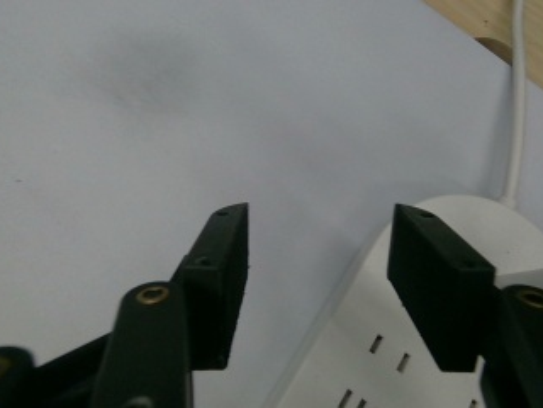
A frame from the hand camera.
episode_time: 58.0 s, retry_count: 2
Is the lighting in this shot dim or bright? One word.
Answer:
Dim
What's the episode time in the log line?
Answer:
58.0 s
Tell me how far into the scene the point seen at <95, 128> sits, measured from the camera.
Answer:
Approx. 20.0 centimetres.
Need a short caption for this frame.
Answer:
Open black gripper near a white power strip
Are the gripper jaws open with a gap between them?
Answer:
Yes, there's a clear gap between the two jaws.
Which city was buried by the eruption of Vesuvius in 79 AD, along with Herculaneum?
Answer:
Pompeii
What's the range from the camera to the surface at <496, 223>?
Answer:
Approx. 16.8 centimetres.
